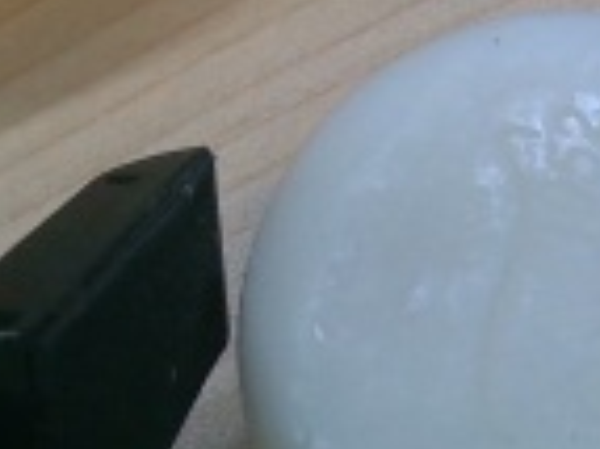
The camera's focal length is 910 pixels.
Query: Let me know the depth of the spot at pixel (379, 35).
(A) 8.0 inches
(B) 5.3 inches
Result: (B) 5.3 inches
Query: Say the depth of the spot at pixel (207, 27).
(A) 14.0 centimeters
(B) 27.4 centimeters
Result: (A) 14.0 centimeters
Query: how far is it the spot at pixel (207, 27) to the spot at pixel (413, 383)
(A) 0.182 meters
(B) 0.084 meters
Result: (B) 0.084 meters
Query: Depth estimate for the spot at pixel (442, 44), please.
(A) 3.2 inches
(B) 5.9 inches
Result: (A) 3.2 inches
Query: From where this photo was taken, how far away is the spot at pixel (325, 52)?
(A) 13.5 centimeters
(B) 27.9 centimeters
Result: (A) 13.5 centimeters
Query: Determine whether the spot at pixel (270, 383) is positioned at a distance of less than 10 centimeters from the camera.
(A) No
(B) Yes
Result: (B) Yes
